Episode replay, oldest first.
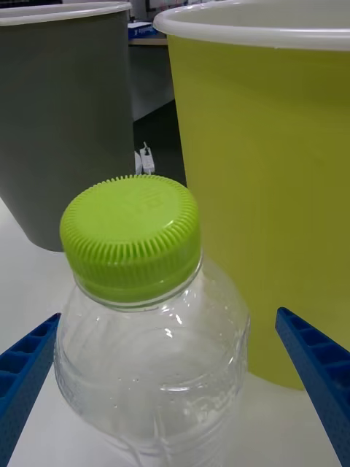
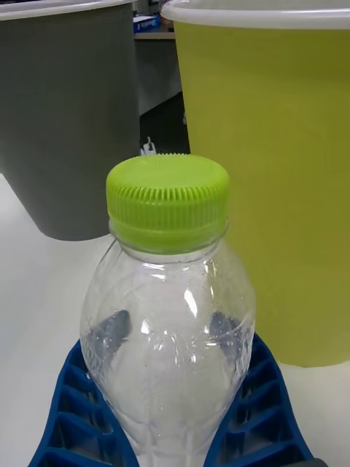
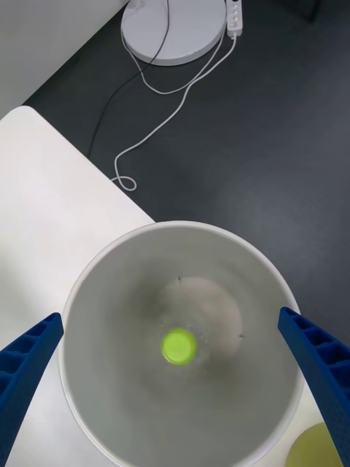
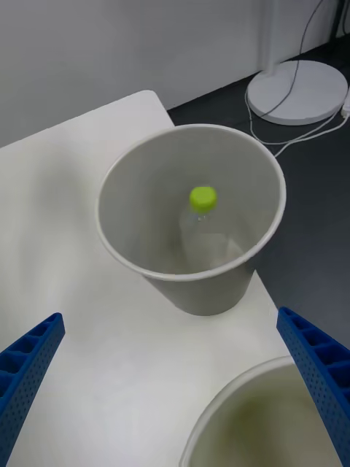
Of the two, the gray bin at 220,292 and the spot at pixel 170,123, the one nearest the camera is the gray bin at 220,292.
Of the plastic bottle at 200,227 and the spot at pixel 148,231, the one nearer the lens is the plastic bottle at 200,227.
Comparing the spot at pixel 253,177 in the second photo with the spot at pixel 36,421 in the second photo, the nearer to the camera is the spot at pixel 253,177 in the second photo.
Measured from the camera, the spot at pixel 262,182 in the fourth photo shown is 0.339 m away.
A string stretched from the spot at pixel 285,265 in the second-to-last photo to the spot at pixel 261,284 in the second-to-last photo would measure 0.947 m.
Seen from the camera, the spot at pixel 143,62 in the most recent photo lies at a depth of 1.616 m.
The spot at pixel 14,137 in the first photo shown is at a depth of 0.244 m.
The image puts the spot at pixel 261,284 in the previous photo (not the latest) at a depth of 0.273 m.
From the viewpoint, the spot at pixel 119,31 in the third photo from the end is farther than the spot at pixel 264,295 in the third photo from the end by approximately 0.059 m.
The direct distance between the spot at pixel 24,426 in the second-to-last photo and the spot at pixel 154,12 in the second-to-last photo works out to 1.972 m.
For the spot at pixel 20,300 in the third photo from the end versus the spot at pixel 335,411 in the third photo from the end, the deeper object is the spot at pixel 20,300 in the third photo from the end.
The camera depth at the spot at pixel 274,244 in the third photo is 1.175 m.
